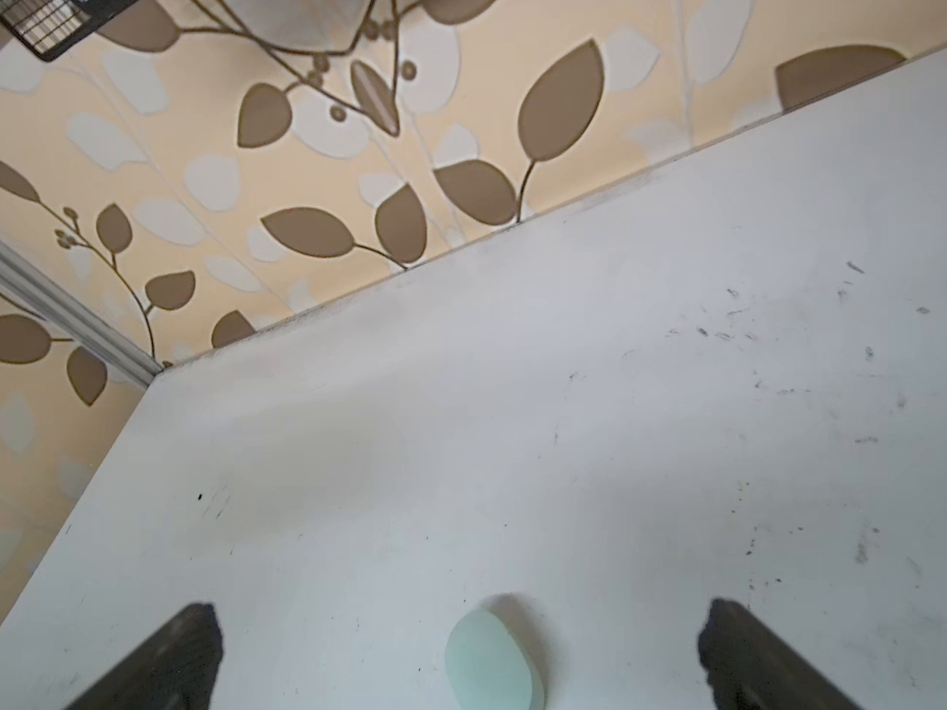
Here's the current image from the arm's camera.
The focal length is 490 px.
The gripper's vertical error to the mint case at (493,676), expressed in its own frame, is 0.17 meters down.
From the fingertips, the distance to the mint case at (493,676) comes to 0.19 meters.
